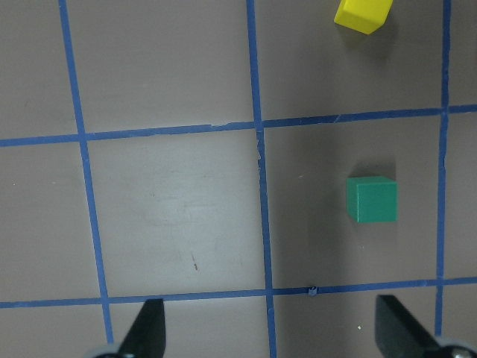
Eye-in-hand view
Relative to where the jaws point in the wrist view, the yellow block at (361, 15) is 21.8 cm up.
The sideways and vertical offset from the gripper's axis to the green block at (371, 195) is 14.8 cm to the right and 1.0 cm up.
The horizontal offset in the image from the tool tip to the yellow block at (361, 15) is 12.4 cm to the right.
The remaining forward travel before the fingers are even with the green block at (371, 195) is 26.4 cm.
